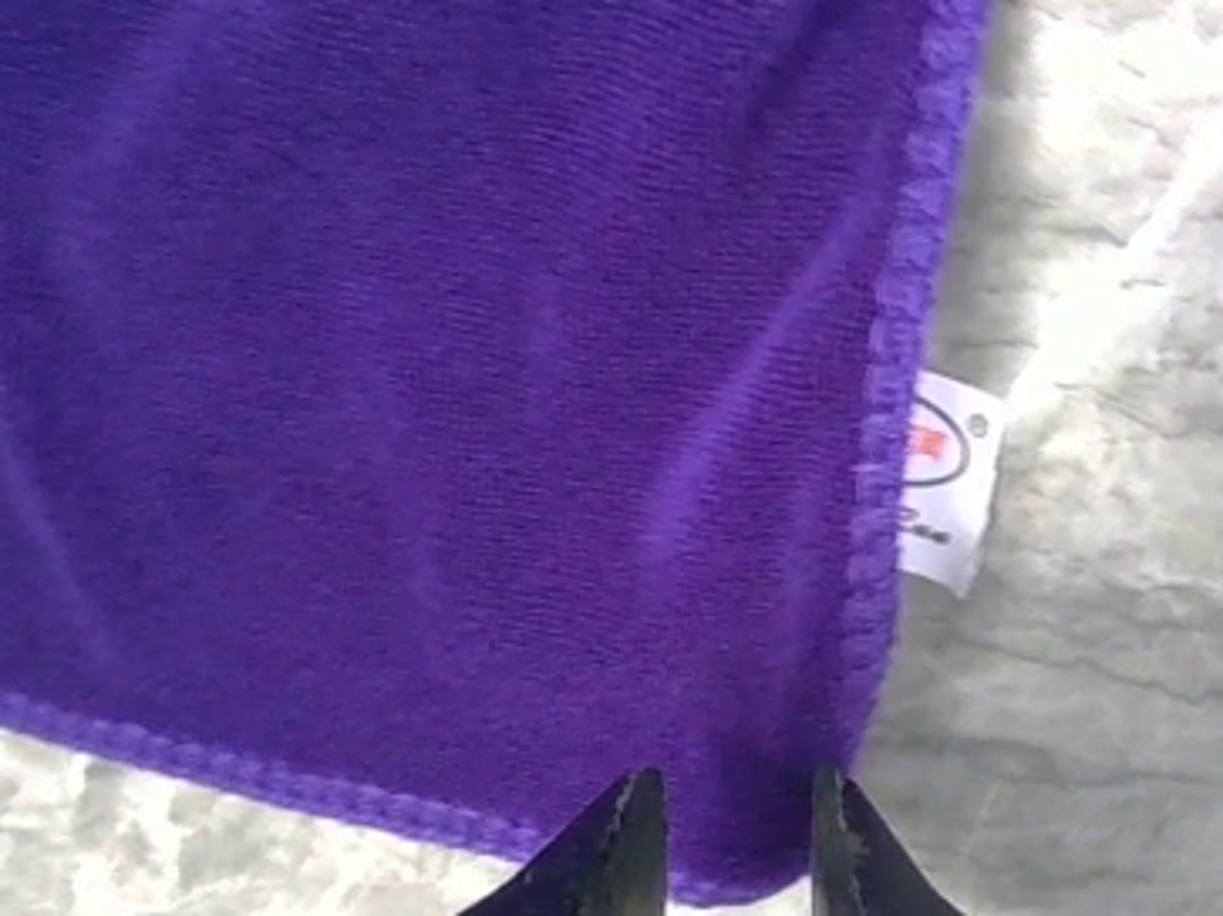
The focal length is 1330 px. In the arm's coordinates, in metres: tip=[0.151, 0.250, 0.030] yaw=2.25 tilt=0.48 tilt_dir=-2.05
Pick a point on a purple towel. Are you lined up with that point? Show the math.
Purple towel: at (301, 314)
Where the gripper would land: (762, 749)
Offset right in the picture ≈ -0.054 m
Offset up in the picture ≈ 0.050 m
Picture right, in the arm's axes = (cos(yaw), sin(yaw)) = (cos(2.25), sin(2.25)) = (-0.628, 0.778)
Picture up, in the arm's axes = (-sin(yaw), cos(yaw)) = (-0.778, -0.628)
Move = offset right × picture right + offset up × picture up = -0.054 × (-0.628, 0.778) + 0.050 × (-0.778, -0.628) = (-0.005, -0.073) m
Goal = tip + move = (0.151, 0.250) + (-0.005, -0.073) = (0.146, 0.177) m
Distance to move = √((-0.005)² + (-0.073)²) = 0.073 m
Lined up (within 0.02 m)? 0.073 ≥ 0.02, so no
